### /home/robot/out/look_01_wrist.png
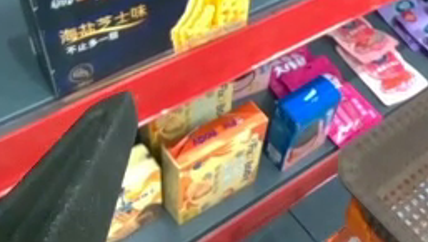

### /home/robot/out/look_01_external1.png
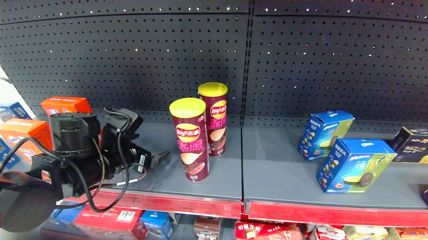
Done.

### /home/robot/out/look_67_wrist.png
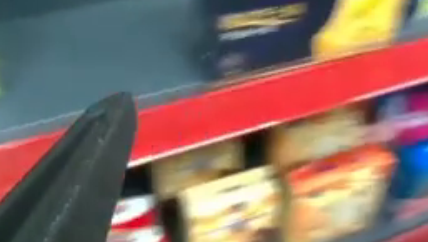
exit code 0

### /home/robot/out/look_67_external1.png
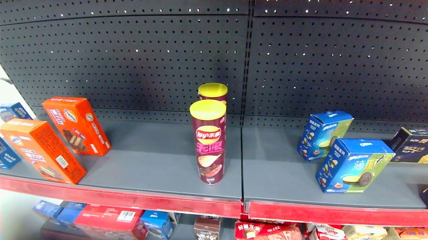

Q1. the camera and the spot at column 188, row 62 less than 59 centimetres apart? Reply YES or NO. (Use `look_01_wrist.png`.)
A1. YES

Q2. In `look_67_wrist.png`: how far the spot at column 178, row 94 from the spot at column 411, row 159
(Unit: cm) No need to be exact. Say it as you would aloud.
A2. forty-five centimetres

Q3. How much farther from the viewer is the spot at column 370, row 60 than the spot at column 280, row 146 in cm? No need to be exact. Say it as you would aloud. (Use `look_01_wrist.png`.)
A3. sixteen centimetres

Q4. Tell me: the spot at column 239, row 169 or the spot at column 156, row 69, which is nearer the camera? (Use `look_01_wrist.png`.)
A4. the spot at column 156, row 69

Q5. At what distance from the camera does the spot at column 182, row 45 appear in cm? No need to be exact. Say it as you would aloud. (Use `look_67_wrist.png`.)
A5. forty-seven centimetres

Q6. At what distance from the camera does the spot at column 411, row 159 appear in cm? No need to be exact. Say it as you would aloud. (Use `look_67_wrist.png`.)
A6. seventy-five centimetres

